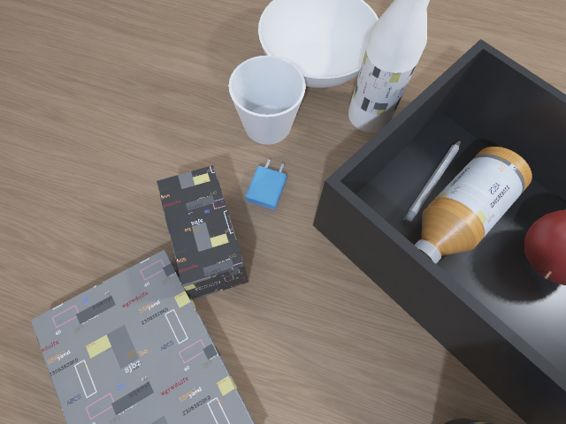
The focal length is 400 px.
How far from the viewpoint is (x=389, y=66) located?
43.6cm

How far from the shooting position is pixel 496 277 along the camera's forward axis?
1.550 feet

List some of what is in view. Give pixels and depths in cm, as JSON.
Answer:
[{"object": "pencil", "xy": [432, 183], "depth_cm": 50.8}, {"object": "bottle", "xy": [473, 202], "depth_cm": 43.4}, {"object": "bowl", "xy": [318, 37], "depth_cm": 60.6}, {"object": "box", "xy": [202, 232], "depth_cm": 41.0}]

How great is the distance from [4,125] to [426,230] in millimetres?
560

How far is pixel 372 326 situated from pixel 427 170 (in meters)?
0.21

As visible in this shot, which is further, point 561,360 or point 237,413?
point 561,360

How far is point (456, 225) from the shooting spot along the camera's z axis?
429mm

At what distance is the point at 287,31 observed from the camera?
0.59 meters

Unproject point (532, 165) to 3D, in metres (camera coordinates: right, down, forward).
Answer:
(0.314, -0.058, 0.510)

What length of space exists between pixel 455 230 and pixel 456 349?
12.4cm

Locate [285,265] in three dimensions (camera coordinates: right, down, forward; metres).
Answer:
(0.002, 0.063, 0.474)

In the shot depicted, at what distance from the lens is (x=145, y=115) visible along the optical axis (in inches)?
21.66

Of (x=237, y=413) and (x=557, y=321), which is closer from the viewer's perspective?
(x=237, y=413)

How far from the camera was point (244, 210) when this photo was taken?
49.9 cm

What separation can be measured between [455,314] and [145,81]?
49.6cm

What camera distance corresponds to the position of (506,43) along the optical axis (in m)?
0.62

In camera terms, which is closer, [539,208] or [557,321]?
[557,321]

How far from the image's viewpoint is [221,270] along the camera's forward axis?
0.40 meters
